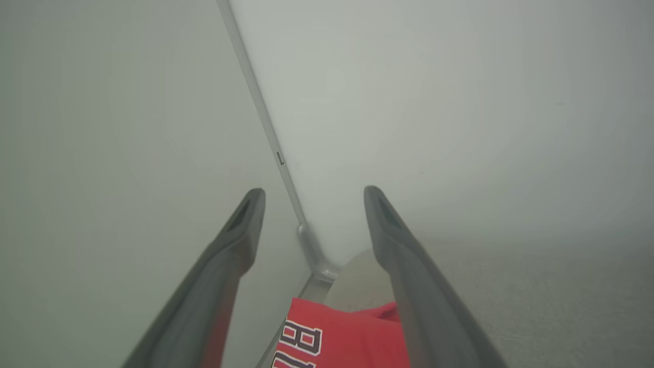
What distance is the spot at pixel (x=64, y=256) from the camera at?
Approximately 29.9 centimeters.
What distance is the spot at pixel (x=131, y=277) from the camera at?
Approximately 36.3 centimeters.
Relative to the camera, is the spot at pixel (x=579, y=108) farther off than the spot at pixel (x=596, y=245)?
Nope.
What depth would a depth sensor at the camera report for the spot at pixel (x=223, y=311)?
Approximately 6.7 centimeters.
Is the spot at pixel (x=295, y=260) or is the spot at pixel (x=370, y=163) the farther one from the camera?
The spot at pixel (x=295, y=260).
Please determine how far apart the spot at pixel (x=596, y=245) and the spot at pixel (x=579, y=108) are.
Approximately 25.9 centimeters.
